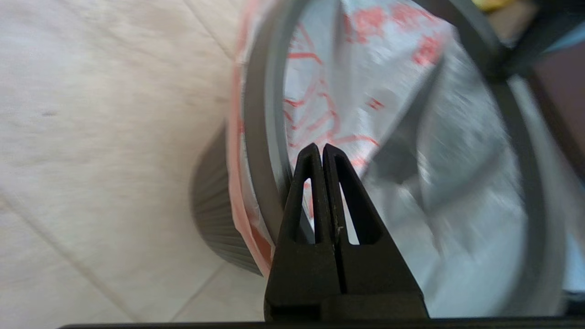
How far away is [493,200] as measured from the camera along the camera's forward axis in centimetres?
23.6

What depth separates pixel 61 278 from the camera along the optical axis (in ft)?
0.947

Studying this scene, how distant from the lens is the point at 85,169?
0.318 metres

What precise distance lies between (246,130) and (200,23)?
36.8 centimetres

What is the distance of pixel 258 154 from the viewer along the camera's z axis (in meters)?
0.124

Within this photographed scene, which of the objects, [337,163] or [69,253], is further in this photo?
[69,253]

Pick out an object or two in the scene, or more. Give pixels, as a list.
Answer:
- bin (210,214)

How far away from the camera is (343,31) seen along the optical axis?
0.650ft

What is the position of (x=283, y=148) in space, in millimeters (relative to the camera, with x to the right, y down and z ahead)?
(-4, -9, 126)

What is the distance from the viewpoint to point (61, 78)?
12.75 inches

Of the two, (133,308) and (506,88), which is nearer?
(506,88)

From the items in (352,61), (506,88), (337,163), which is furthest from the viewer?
(506,88)

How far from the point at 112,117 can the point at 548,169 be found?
429 millimetres

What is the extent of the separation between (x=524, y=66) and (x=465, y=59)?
43mm

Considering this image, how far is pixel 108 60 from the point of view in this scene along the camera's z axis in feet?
1.154

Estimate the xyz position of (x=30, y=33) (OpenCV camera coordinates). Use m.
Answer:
(-0.281, -0.146, 0.320)

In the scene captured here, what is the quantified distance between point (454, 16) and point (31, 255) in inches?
17.09

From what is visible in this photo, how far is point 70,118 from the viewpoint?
32.0cm
